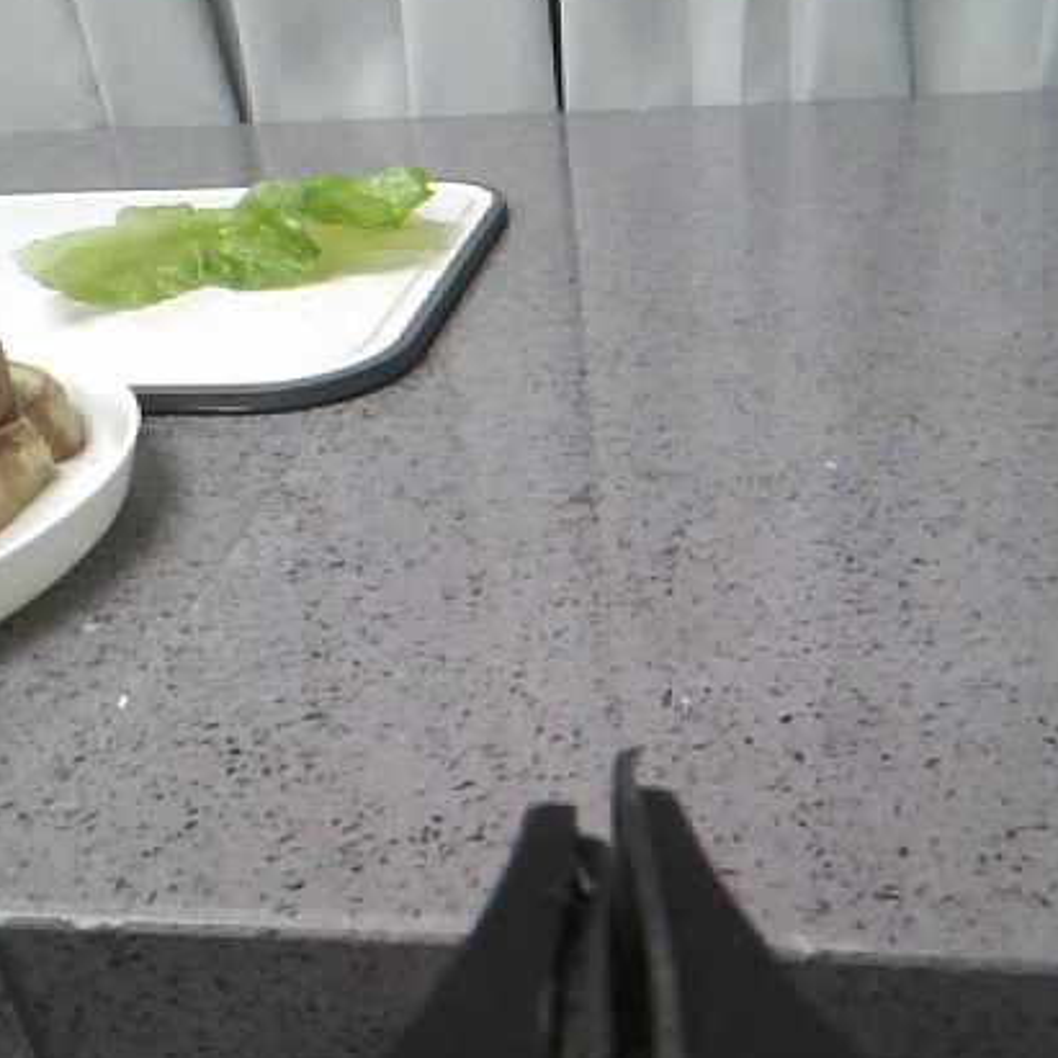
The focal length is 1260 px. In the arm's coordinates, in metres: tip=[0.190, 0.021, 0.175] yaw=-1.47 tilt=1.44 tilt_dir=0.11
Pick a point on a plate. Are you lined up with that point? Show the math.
Plate: at (60, 526)
Going straight down, the gripper lands: below the picture
Error right in the picture ≈ -0.123 m
Error up in the picture ≈ 0.163 m
Picture right, in the arm's axes = (cos(yaw), sin(yaw)) = (cos(-1.47), sin(-1.47)) = (0.101, -0.995)
Picture up, in the arm's axes = (-sin(yaw), cos(yaw)) = (0.995, 0.101)
Move = error right × picture right + error up × picture up = -0.123 × (0.101, -0.995) + 0.163 × (0.995, 0.101) = (0.150, 0.139) m
Target = tip + move = (0.190, 0.021) + (0.150, 0.139) = (0.340, 0.160) m
Distance to move = √(0.150² + 0.139²) = 0.205 m
Lined up (within 0.02 m)? 0.205 ≥ 0.02, so no
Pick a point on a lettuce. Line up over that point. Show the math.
Lettuce: at (153, 256)
Going straight down, the gripper lands: below the picture
Error right in the picture ≈ -0.167 m
Error up in the picture ≈ 0.377 m
Picture right, in the arm's axes = (cos(yaw), sin(yaw)) = (cos(-1.47), sin(-1.47)) = (0.101, -0.995)
Picture up, in the arm's axes = (-sin(yaw), cos(yaw)) = (0.995, 0.101)
Move = error right × picture right + error up × picture up = -0.167 × (0.101, -0.995) + 0.377 × (0.995, 0.101) = (0.358, 0.204) m
Target = tip + move = (0.190, 0.021) + (0.358, 0.204) = (0.548, 0.225) m
Distance to move = √(0.358² + 0.204²) = 0.412 m
Lined up to begin with (within 0.02 m)? 0.412 ≥ 0.02, so no
